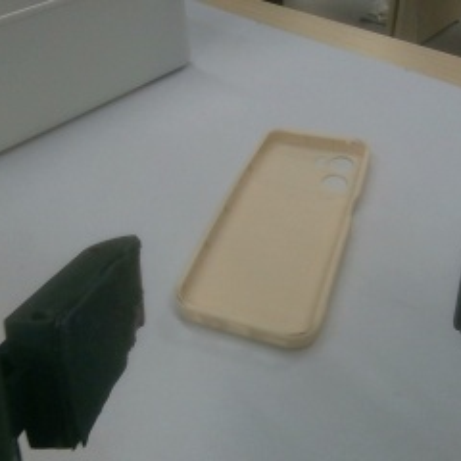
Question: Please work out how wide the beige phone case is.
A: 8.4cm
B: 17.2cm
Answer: A

